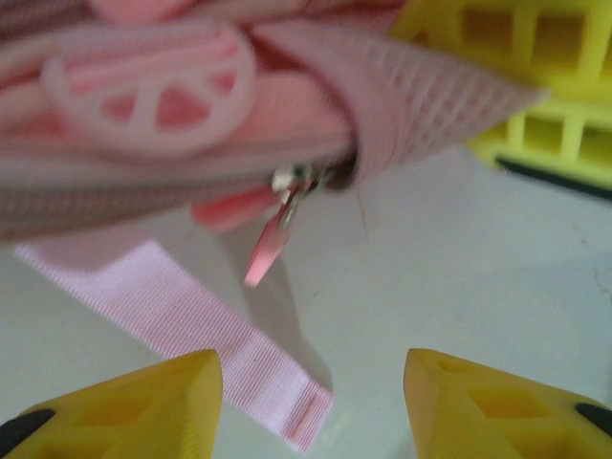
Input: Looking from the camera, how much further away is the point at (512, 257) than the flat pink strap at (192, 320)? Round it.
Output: Roughly 8 cm.
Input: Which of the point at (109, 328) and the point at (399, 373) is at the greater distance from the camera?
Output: The point at (399, 373).
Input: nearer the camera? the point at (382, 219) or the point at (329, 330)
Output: The point at (329, 330).
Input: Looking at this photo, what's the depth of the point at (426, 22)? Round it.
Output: Roughly 8 cm.
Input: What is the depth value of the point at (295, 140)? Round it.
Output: Roughly 7 cm.
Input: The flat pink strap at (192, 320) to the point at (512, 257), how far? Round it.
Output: Roughly 19 cm.
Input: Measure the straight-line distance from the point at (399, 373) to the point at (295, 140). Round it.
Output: Roughly 15 cm.
